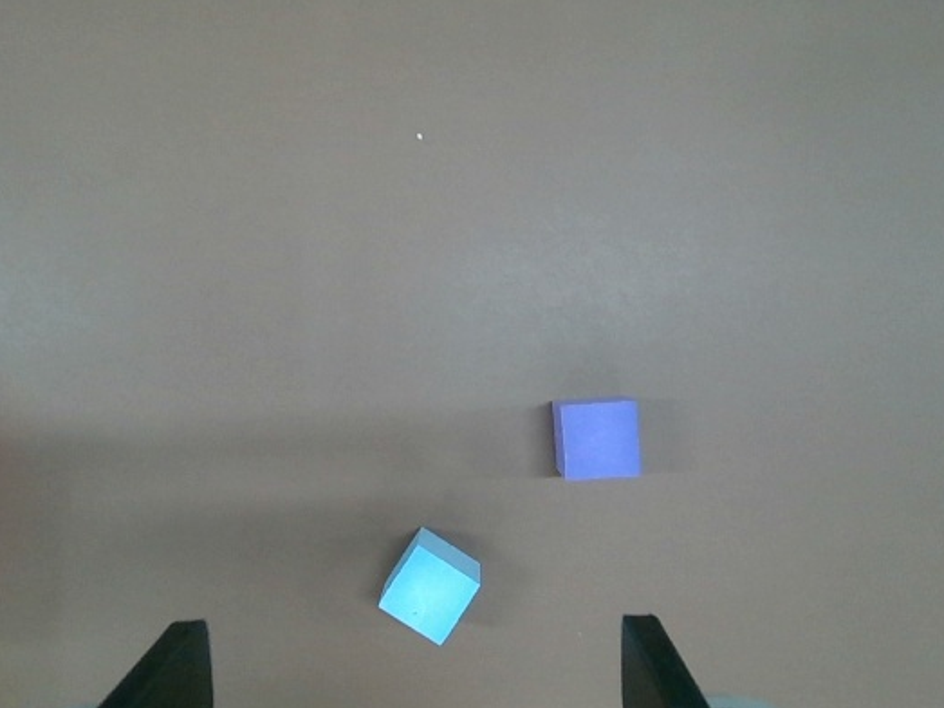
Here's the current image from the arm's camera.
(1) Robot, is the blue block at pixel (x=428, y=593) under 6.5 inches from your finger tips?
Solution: no
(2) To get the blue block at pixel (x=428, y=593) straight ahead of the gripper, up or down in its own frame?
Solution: down
